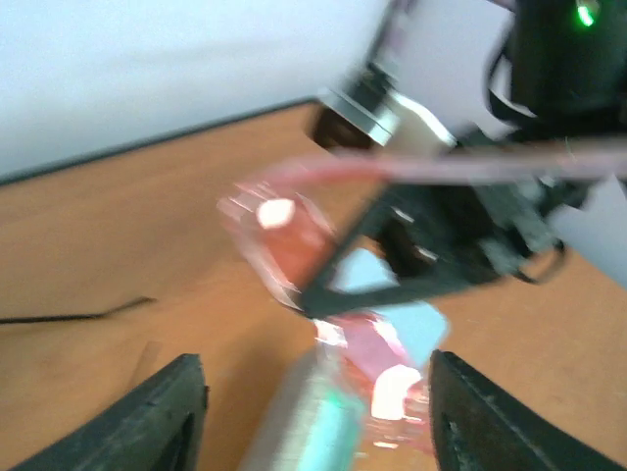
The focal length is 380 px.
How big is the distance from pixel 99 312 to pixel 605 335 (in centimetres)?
63.0

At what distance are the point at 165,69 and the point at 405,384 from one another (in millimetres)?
441

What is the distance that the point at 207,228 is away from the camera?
1.408 feet

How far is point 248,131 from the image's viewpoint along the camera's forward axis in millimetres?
566

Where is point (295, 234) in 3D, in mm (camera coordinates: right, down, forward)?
(-7, -1, 180)

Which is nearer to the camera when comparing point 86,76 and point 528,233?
point 528,233

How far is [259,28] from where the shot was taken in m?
0.52

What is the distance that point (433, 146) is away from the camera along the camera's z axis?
202 millimetres

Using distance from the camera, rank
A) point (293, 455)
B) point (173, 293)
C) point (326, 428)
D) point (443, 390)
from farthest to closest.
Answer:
1. point (173, 293)
2. point (326, 428)
3. point (293, 455)
4. point (443, 390)

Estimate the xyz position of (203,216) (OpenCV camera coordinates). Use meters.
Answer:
(-0.122, -0.023, 0.438)

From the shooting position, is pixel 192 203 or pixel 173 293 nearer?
pixel 173 293

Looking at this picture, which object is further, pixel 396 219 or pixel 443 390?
pixel 396 219

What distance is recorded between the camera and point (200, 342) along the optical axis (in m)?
0.34

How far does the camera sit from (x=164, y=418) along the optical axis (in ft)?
0.23

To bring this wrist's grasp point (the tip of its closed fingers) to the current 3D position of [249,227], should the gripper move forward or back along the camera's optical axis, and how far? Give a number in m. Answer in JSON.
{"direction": "forward", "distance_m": 0.079}

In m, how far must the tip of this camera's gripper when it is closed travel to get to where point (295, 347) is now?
0.29

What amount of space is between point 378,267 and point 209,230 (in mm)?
207

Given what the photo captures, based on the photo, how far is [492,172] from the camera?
166mm

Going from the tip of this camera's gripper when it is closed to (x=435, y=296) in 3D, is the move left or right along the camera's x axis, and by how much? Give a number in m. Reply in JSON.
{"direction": "right", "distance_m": 0.057}

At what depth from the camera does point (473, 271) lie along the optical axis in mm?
176

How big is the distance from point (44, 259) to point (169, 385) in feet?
1.14

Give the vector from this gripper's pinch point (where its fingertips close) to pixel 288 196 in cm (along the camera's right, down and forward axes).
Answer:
(-1.2, -5.3, 8.4)

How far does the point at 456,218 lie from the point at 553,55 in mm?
90

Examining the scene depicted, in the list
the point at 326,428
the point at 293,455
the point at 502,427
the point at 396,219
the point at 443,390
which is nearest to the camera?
the point at 502,427

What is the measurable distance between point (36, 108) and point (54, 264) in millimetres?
162

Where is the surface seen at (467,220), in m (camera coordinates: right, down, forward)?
(0.072, -0.007, 0.174)

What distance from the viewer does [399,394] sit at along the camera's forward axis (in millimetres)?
177
